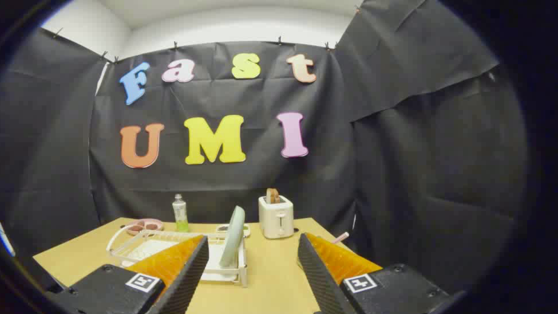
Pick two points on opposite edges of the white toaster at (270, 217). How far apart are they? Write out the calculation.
Real size ≈ 14.0 cm
Edge pixels: (258, 218), (293, 216)
Size in the image = √((293 - 258)² + (218 - 216)²) = 35 px
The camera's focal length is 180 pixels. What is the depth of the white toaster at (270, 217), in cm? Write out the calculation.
Depth = focal length · real size / size in the image = 180 · 14.0 / 35 = 72.0 cm
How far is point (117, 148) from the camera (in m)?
0.940
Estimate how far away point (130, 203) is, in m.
0.941
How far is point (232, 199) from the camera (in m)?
1.039
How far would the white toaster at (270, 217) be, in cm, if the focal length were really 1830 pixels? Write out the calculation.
Depth = focal length · real size / size in the image = 1830 · 14.0 / 35 = 732.0 cm
